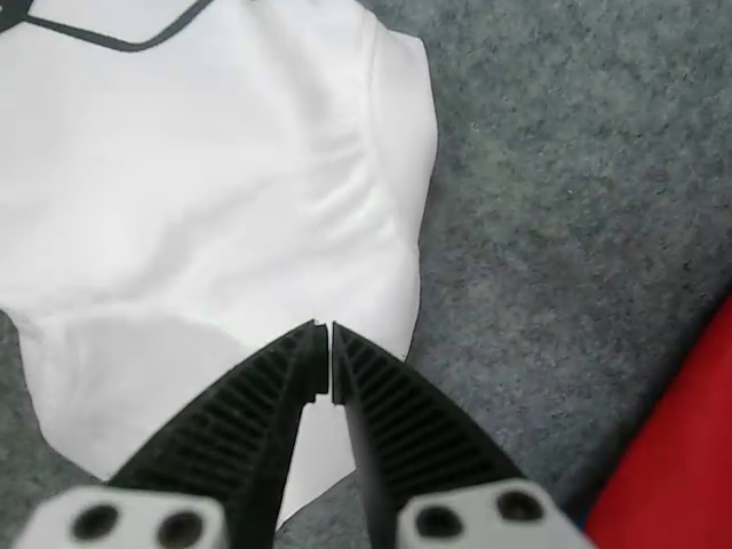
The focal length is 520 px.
Operator: If you measured from the camera, would pixel (533, 305) or pixel (103, 74) be closer?
A) pixel (533, 305)
B) pixel (103, 74)
Robot: B
Operator: How far apart, point to point, are pixel (103, 74) and pixel (222, 50)?
A) 40 millimetres
B) 20 millimetres
C) 78 millimetres
D) 152 millimetres
Robot: A
Operator: please estimate depth for pixel (151, 262)
A) 63 millimetres
B) 110 millimetres
C) 328 millimetres
D) 190 millimetres
Robot: D
Operator: Which of pixel (399, 292) or pixel (222, 50) is the shorter distance from the camera?
A) pixel (399, 292)
B) pixel (222, 50)
Robot: B
Operator: From where this photo was taken, how far away is pixel (345, 121)?
A) 786 millimetres
B) 371 millimetres
C) 1663 millimetres
D) 175 millimetres
Robot: D
Operator: Estimate the camera's range to pixel (173, 232).
A) 186 millimetres
B) 86 millimetres
Robot: A
